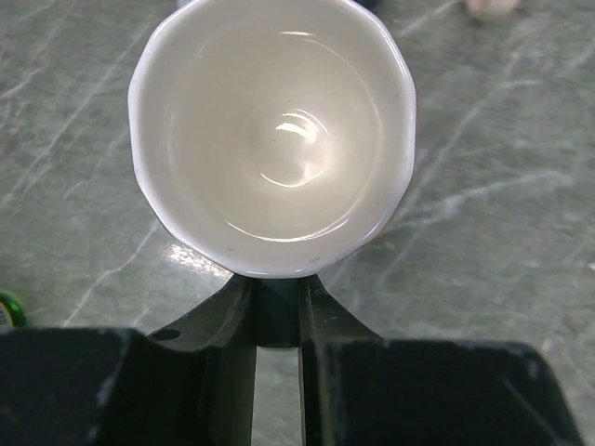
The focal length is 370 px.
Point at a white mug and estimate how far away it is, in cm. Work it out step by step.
Location: (271, 107)
Opposite edges: (131, 138), (414, 138)
Size in pixels = 414 - 131 = 283 px
Actual size ~ 7.8 cm
Depth = focal length * actual size / size in pixels = 370 * 7.8 / 283 = 10.2 cm
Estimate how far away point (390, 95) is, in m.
0.10
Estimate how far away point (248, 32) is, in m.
0.10
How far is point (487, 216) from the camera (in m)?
0.28
